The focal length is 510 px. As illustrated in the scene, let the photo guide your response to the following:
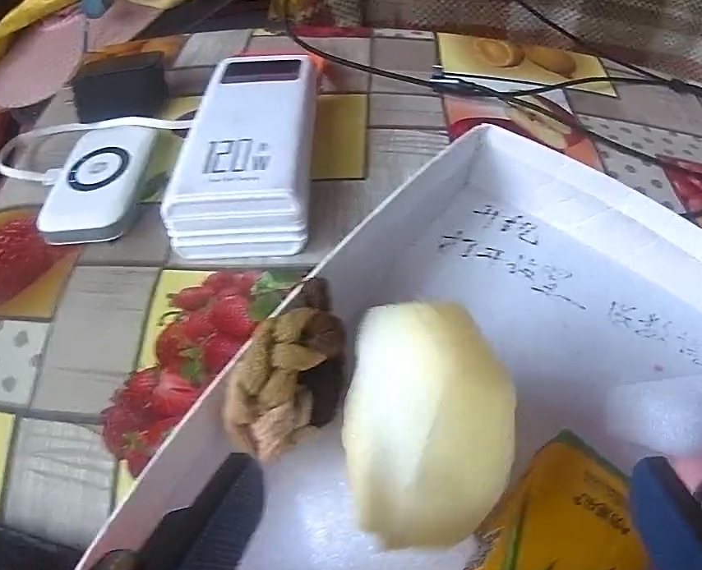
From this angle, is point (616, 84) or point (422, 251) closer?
point (422, 251)

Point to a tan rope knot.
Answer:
(283, 388)

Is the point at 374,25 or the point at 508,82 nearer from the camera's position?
the point at 508,82

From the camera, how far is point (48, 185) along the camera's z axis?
27.9 cm

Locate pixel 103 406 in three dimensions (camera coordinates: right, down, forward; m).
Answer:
(-0.110, 0.049, 0.198)

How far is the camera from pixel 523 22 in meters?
0.49

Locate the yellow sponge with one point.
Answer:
[427,424]

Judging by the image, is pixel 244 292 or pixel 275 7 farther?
pixel 275 7

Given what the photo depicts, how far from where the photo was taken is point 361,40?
1.298ft

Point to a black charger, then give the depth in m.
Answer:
[120,83], 0.307 m

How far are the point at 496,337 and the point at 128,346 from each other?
0.17 m

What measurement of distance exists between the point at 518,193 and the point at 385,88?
0.15 metres

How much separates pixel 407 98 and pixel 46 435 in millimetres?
305

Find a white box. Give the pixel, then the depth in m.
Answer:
(658, 230), 0.218 m

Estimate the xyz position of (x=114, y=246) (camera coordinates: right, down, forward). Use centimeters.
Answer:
(-12.9, -2.3, 25.3)

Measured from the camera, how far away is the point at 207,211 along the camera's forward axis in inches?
8.99

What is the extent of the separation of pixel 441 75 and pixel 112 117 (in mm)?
245

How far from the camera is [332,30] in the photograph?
40.5 centimetres

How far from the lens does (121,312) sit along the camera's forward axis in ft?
0.75

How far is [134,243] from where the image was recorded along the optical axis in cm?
25.5

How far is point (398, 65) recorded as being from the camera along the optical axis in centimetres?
37.2
